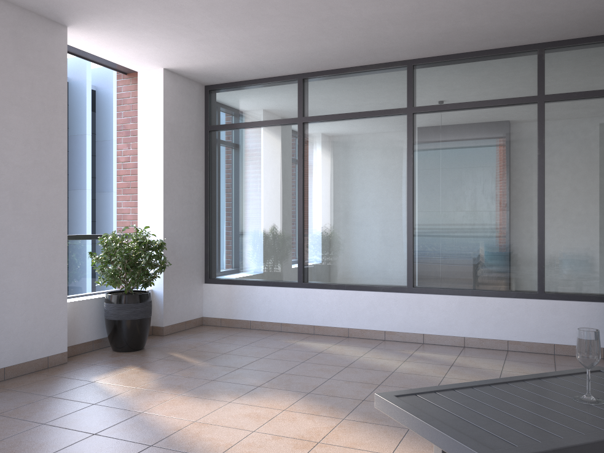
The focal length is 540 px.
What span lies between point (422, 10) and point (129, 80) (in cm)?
338

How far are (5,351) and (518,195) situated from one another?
15.2ft

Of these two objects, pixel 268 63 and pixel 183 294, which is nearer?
pixel 268 63

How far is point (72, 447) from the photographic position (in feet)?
9.41

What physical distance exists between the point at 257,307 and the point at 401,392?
4119mm

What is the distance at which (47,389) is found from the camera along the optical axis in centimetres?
391

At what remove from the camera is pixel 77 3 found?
4.23 metres

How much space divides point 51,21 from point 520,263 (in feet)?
15.4

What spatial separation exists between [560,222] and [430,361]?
1.79m

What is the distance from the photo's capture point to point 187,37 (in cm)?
498

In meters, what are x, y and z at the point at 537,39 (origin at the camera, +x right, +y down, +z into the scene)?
(2.17, -1.72, 5.03)

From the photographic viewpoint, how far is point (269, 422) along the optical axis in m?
3.25

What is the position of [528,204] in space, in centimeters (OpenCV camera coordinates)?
(214, -20, 517)

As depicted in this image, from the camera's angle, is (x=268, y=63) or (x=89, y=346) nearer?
(x=89, y=346)

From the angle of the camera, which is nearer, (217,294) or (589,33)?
(589,33)

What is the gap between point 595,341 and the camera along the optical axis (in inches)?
84.0

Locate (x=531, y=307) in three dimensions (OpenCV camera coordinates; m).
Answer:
(2.14, 0.75, 5.09)

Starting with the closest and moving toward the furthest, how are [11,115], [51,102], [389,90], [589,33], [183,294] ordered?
[11,115] → [51,102] → [589,33] → [389,90] → [183,294]

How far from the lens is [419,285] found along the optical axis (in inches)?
220

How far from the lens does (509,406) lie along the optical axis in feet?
6.89

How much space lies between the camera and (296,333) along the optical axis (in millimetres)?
6044

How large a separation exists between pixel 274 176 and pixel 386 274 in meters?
1.71

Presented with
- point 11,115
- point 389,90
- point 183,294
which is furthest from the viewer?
point 183,294
